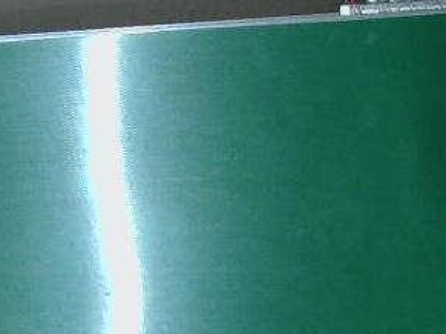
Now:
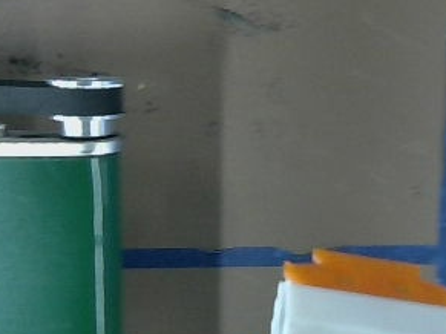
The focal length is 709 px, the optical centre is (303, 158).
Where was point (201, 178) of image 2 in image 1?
out of view
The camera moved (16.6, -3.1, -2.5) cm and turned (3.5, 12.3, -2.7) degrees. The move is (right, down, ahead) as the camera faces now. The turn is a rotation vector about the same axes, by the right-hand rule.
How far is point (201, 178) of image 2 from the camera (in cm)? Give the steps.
Same point in image 1: out of view, so can't triangulate
Depth by eye ~ 33.7 cm
